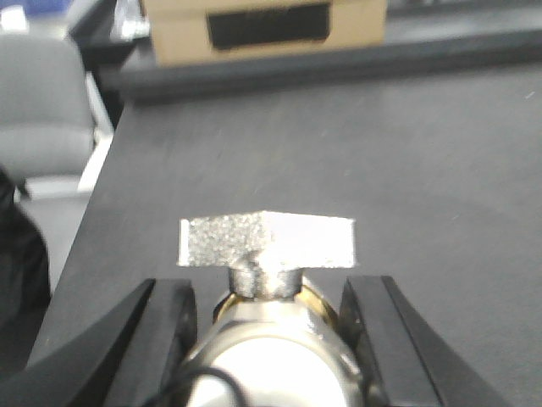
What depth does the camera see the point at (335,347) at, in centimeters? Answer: Approximately 8.9 centimeters
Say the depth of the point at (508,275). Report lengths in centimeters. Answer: Approximately 52.5 centimeters
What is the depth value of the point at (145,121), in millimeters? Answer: Approximately 873 millimeters
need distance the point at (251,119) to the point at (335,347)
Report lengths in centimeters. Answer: Approximately 77.1 centimeters
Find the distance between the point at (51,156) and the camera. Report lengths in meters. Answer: Approximately 1.146 meters
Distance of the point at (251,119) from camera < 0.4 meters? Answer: No
